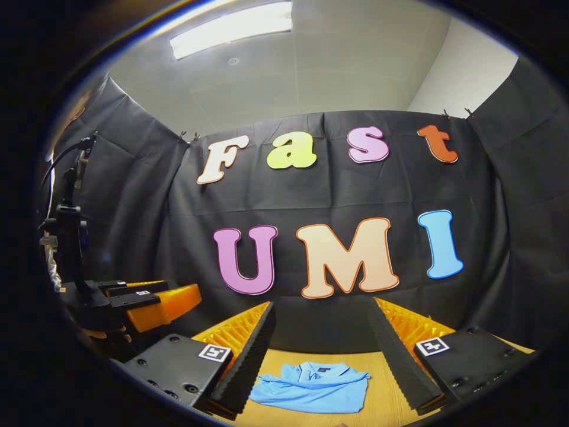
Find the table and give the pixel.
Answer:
(383, 379)

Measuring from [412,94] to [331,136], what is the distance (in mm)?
2383

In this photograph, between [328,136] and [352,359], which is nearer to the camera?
[352,359]

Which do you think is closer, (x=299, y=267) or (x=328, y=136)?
(x=299, y=267)

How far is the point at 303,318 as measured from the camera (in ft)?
1.954

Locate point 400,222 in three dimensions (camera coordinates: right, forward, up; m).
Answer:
(0.445, 0.634, -0.039)

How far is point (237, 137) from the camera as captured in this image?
0.911m

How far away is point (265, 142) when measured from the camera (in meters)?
0.895

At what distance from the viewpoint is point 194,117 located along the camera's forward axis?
216.6cm

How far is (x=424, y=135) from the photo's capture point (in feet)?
2.485

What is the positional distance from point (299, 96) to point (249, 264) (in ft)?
7.822

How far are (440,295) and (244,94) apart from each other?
2.750 meters

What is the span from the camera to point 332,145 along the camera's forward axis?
85.8cm

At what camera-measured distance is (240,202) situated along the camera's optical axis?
0.798m

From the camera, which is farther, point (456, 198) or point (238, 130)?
point (238, 130)

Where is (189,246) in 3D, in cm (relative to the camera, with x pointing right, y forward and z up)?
(-42.2, 74.8, -15.6)

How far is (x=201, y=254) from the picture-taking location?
2.424ft

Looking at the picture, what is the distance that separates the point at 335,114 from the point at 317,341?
1.286 meters
